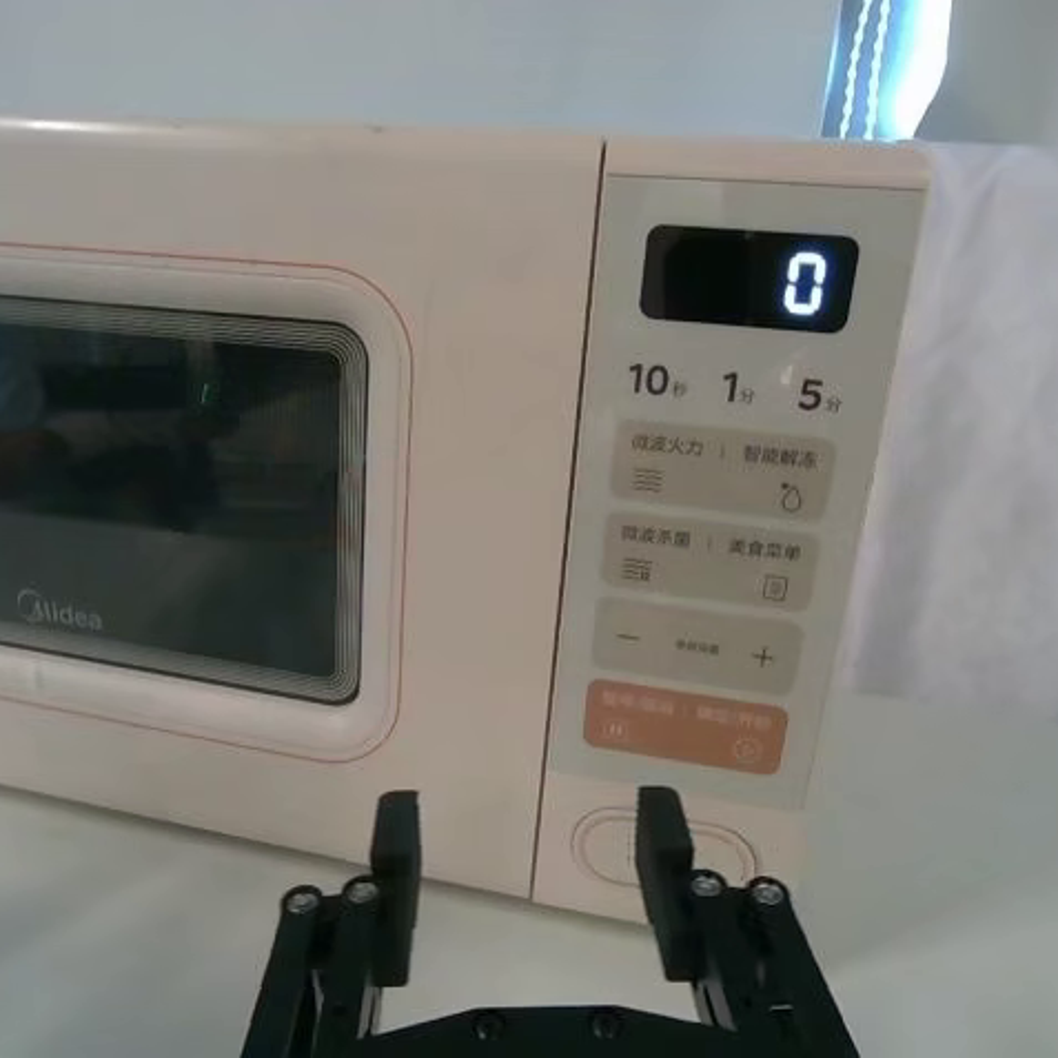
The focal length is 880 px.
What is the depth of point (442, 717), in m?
0.28
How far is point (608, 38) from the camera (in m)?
0.62
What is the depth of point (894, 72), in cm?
60.6
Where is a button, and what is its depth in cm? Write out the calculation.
Pixel: (777, 475)
Endpoints: (616, 458), (829, 481)
Apparent span = sqrt((829 - 616)^2 + (481 - 458)^2) = 214 px
True span ≈ 5.8 cm
Distance = focal length * true span / apparent span = 880 * 5.8 / 214 = 23.9 cm
